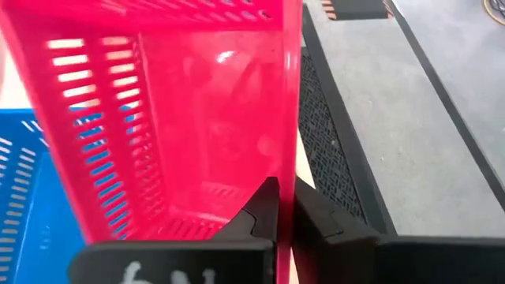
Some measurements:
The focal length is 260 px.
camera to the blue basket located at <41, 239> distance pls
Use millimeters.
222
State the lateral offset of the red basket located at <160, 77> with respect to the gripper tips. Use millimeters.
left 74
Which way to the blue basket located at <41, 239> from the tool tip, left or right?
left
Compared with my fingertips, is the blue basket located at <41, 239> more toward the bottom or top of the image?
bottom
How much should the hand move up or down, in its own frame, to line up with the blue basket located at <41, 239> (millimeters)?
down 102
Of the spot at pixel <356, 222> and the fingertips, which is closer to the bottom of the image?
the spot at pixel <356, 222>
